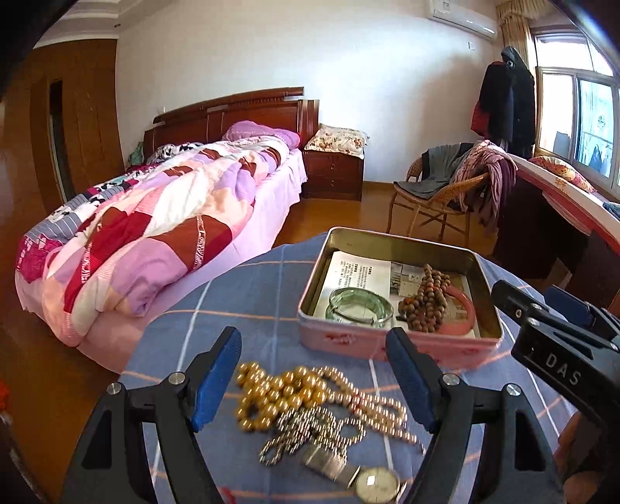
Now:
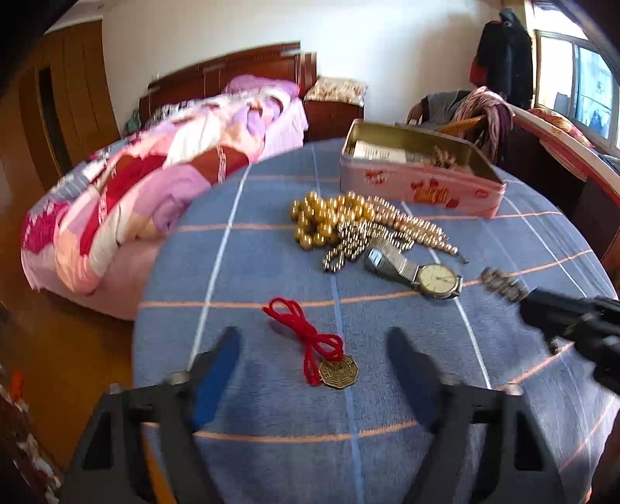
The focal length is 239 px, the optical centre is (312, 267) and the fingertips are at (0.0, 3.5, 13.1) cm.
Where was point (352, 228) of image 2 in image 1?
[296, 418]
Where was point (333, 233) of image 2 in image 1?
[272, 426]
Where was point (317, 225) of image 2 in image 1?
[258, 411]
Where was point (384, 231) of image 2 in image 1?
[333, 420]
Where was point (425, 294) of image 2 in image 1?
[360, 496]
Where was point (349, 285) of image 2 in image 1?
[284, 480]
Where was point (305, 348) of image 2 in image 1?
out of view
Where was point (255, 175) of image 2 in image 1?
[208, 308]
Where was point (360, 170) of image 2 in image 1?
[320, 331]
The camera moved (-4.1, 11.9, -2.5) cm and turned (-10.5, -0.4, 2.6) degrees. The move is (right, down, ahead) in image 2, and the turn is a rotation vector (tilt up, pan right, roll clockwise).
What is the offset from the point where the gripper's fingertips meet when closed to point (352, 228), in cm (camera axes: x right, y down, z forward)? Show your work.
Match in image 1: (296, 418)
Lens distortion: too large to triangulate
Depth by eye ≈ 19.4 cm
Right of the camera = (x − centre x) × depth / focal length = (352 − 312) × 19.4 / 239 = 3.2 cm
Down from the camera = (y − centre y) × depth / focal length = (228 − 267) × 19.4 / 239 = -3.2 cm
From the fingertips = (right, down, depth) − fingertips = (3.2, -3.2, 19.4) − (0.0, 3.5, 13.1) = (3.2, -6.7, 6.3) cm
Between the fingers? no
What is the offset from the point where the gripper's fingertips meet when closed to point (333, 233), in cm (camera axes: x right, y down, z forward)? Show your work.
Match in image 1: (272, 426)
Lens distortion: too large to triangulate
Depth by eye ≈ 19.8 cm
Right of the camera = (x − centre x) × depth / focal length = (333 − 312) × 19.8 / 239 = 1.7 cm
Down from the camera = (y − centre y) × depth / focal length = (233 − 267) × 19.8 / 239 = -2.8 cm
From the fingertips = (right, down, depth) − fingertips = (1.7, -2.8, 19.8) − (0.0, 3.5, 13.1) = (1.7, -6.3, 6.7) cm
Between the fingers? no
